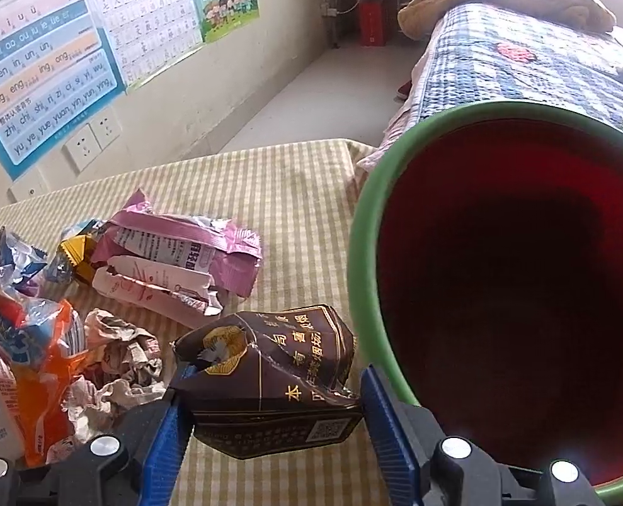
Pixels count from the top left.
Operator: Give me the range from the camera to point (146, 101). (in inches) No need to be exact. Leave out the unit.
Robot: 38
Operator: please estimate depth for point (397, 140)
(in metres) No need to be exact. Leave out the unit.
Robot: 0.22
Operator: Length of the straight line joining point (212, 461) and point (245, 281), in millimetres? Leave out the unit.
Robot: 134
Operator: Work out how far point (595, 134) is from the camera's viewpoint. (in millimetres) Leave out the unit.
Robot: 206
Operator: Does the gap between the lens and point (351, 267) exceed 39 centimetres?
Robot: no
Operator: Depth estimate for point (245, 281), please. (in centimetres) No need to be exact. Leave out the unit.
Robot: 29
